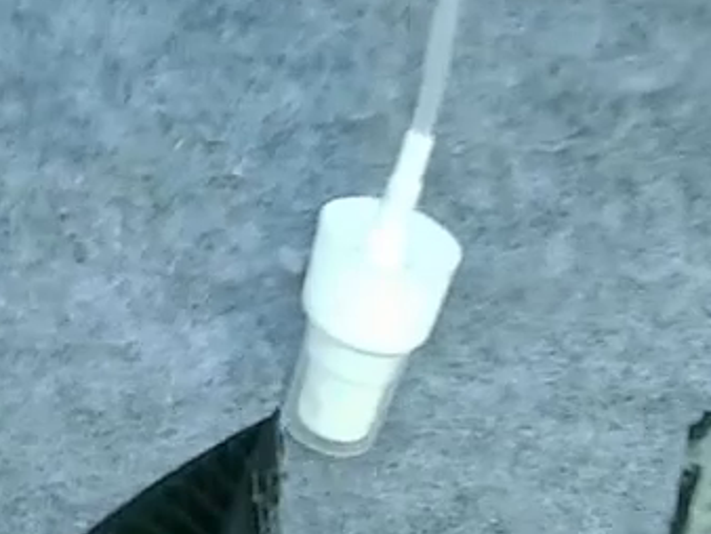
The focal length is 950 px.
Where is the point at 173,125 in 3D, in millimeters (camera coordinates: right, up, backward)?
(-29, 23, -153)

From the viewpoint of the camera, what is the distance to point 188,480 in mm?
114

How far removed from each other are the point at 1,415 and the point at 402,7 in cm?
10.6

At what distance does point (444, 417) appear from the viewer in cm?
18.2

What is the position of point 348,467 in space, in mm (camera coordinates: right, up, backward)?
(-1, -40, -186)

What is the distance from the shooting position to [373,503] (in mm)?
191

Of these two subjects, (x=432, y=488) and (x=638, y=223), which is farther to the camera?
(x=432, y=488)

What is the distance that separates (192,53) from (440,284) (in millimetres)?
53

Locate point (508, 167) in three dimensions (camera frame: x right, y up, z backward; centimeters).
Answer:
(2.5, 1.6, -15.9)

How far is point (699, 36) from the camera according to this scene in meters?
0.151

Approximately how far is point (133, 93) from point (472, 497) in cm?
10.3

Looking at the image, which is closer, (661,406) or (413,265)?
(413,265)

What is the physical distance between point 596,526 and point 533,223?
71 millimetres

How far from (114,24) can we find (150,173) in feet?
0.080

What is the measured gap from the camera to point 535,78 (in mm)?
152

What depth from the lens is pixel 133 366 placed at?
17.4 cm

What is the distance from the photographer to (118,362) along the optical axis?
17.3cm

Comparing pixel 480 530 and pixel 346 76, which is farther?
pixel 480 530

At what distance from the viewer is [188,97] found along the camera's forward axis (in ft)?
0.497

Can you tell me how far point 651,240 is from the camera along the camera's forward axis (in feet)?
0.544

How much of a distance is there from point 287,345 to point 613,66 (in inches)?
2.85
